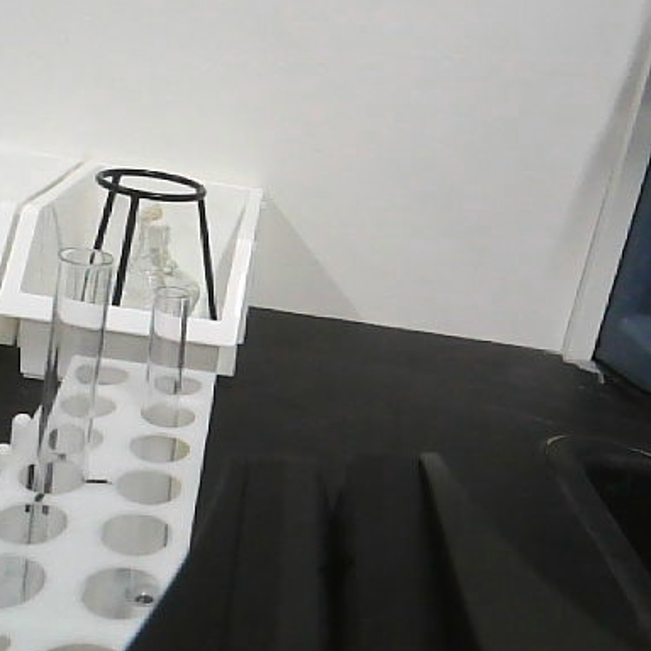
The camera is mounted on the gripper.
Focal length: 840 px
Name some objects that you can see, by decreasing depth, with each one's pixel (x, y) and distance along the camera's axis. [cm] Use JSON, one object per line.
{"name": "clear glass bottle", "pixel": [151, 267], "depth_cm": 62.1}
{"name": "clear graduated cylinder", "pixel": [85, 277], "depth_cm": 27.9}

